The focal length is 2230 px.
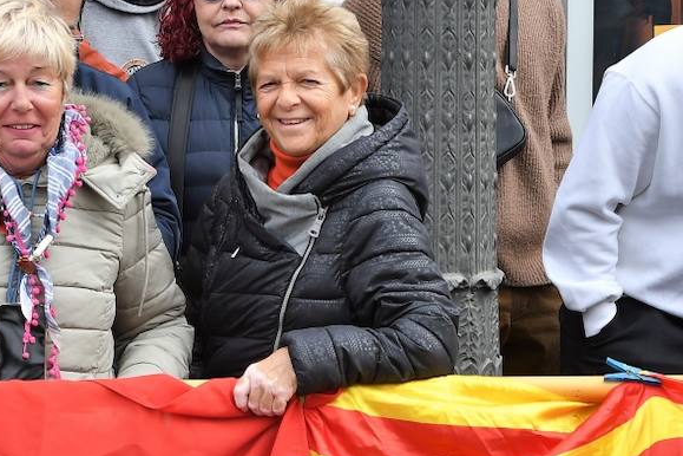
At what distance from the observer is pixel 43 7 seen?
17.3 ft

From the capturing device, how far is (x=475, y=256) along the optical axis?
511 centimetres

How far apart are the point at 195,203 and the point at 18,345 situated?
1.09 metres

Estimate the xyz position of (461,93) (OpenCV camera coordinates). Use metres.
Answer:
(0.27, -0.30, 5.02)

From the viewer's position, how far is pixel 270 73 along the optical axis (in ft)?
16.9

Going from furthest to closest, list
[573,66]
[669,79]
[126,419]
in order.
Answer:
[573,66] → [669,79] → [126,419]

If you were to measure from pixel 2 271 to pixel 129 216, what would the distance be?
34 centimetres

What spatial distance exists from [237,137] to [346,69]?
99 cm

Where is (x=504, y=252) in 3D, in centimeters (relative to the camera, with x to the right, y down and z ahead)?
(50, 7, 684)

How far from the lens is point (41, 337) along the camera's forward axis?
5.07 metres

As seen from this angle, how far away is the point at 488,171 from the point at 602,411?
0.62 meters

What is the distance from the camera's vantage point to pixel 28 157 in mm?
5133

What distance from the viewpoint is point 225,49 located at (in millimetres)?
6128

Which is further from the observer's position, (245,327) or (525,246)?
(525,246)

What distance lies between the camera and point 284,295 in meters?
5.03

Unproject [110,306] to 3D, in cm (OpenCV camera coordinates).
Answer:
(-53, 18, 513)

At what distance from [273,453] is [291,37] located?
100cm

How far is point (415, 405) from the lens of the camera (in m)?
4.84

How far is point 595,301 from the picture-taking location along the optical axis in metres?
6.18

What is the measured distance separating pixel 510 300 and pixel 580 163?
2.51ft

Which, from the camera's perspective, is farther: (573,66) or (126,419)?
(573,66)

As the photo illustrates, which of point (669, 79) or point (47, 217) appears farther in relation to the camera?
point (669, 79)

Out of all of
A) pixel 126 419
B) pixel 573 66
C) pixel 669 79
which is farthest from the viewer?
pixel 573 66
